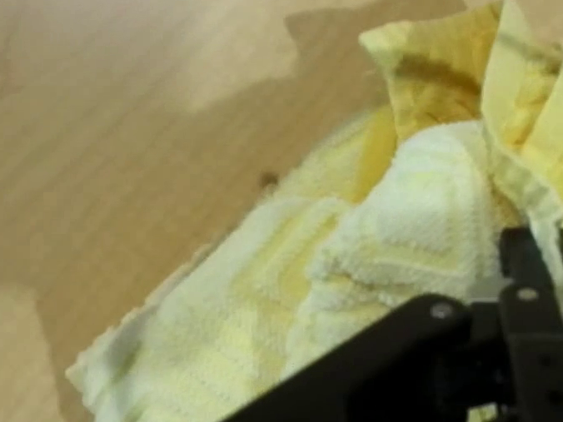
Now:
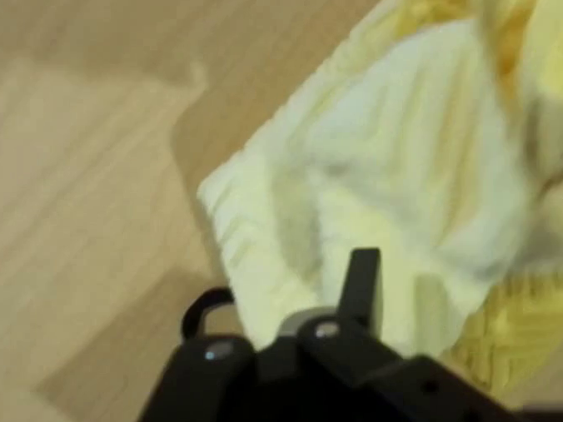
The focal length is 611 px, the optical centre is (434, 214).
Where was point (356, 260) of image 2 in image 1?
on the gripper
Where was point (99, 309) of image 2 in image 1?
out of view
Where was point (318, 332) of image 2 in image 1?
on the gripper
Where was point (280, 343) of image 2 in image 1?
on the gripper
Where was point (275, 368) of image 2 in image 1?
on the gripper
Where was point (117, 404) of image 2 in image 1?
out of view
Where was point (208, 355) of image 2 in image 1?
on the gripper
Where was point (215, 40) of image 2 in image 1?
out of view
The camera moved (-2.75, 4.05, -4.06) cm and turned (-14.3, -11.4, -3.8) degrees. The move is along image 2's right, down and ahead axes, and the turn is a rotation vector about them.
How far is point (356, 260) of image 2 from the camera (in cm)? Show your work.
Same point in image 1: it moves with the camera, so can't triangulate
Depth by eye ~ 14.8 cm
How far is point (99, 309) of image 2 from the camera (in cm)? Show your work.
Same point in image 1: out of view, so can't triangulate
Depth by eye ~ 32.0 cm
